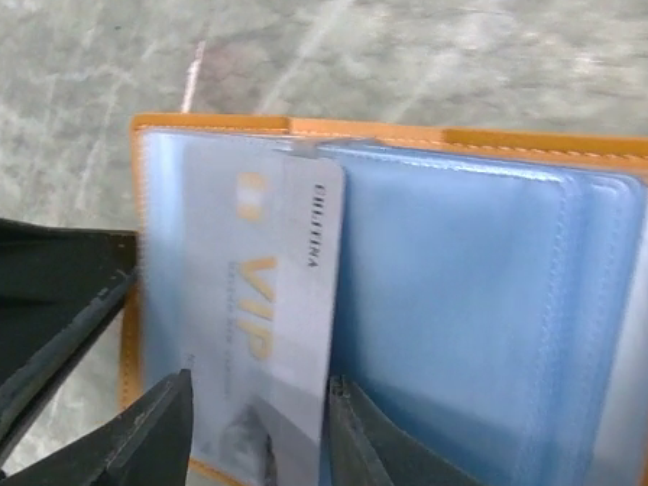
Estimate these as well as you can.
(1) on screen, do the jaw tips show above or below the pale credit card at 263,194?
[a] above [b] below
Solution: b
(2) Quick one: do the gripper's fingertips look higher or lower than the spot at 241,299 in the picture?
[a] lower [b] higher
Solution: a
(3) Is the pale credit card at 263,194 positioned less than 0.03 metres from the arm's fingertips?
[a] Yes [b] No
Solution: b
